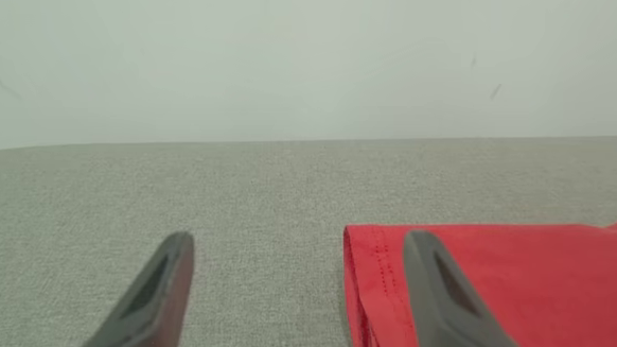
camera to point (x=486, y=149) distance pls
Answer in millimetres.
459 mm
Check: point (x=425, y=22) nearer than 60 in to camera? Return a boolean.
true
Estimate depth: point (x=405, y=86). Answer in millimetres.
650 mm
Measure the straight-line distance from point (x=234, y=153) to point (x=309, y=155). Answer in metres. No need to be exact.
0.07 m
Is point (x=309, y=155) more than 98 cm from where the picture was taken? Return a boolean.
false
